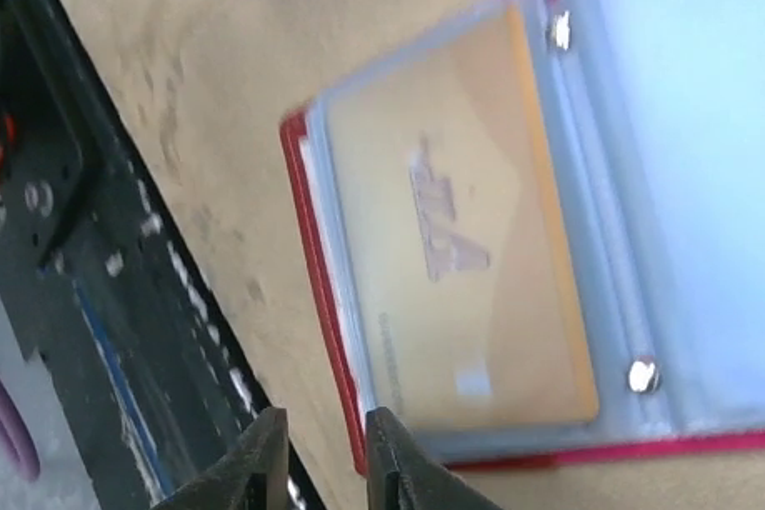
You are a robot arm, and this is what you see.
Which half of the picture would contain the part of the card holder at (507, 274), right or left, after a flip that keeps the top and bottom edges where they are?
left
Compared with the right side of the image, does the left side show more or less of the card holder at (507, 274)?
less
